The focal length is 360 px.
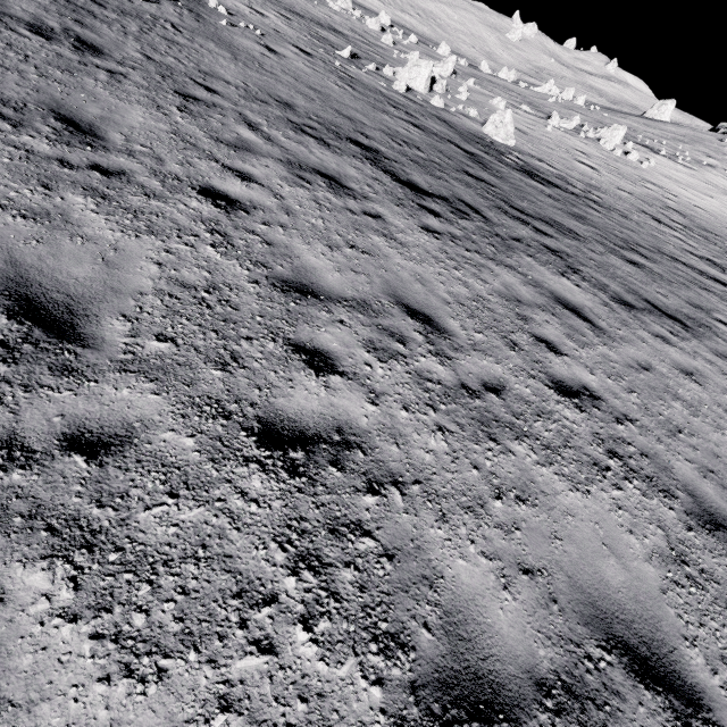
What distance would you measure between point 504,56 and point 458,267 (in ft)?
316

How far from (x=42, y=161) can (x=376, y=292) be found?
4442 mm

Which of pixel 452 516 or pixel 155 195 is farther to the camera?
pixel 155 195

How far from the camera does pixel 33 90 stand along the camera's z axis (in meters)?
5.55

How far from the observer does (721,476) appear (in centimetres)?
518

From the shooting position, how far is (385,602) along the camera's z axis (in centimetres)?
255

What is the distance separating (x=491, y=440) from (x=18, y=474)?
3.97m

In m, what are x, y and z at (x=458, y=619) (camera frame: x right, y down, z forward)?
(0.69, 1.86, 2.64)

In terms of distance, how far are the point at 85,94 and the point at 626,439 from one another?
32.6 ft

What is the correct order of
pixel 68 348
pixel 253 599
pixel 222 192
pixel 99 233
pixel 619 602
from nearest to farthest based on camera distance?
1. pixel 253 599
2. pixel 68 348
3. pixel 619 602
4. pixel 99 233
5. pixel 222 192

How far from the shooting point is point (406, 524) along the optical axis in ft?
9.82

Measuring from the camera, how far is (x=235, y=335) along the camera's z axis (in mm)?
3699

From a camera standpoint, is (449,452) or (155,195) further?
(155,195)

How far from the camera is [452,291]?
6.00m

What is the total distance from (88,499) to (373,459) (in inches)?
82.4

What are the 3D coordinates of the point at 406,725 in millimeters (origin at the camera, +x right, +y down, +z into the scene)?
(252, 2140, 2150)

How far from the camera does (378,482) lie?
3.16 m

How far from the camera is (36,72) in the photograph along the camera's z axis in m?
5.98

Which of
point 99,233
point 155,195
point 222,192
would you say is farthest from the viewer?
point 222,192

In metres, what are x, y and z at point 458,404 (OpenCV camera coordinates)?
(1.09, 0.48, 4.19)

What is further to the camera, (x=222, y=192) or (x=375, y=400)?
(x=222, y=192)

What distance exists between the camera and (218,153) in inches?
249

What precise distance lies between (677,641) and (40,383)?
565cm
